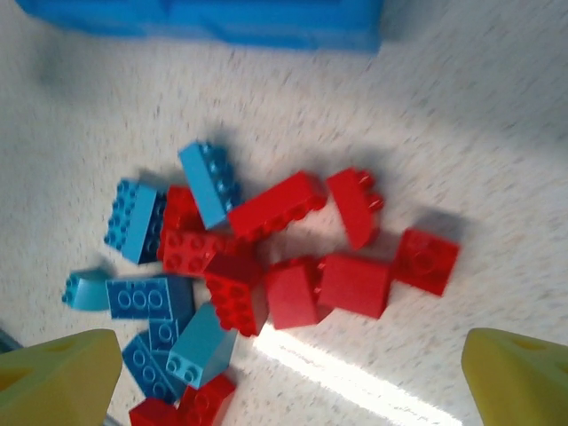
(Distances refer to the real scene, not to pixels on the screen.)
> How far does the spot at pixel 497,107 sit from the spot at pixel 401,315?
Looks like 0.139 m.
> What's the camera depth reading for the spot at pixel 416,303?
Depth: 0.221 m.
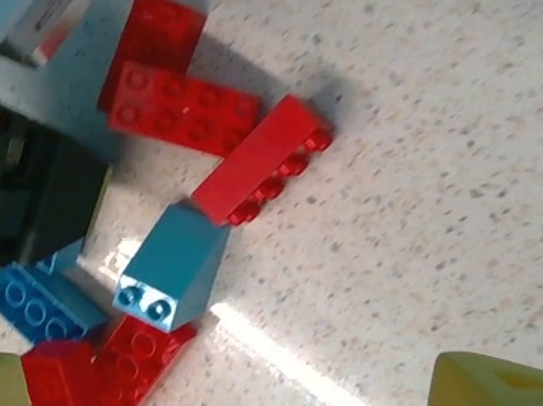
> How far does the spot at pixel 499,253 sit from the spot at pixel 244,373?
Looks like 0.131 m.
> What's the camera depth reading for the spot at pixel 507,247?
Depth: 0.257 m.
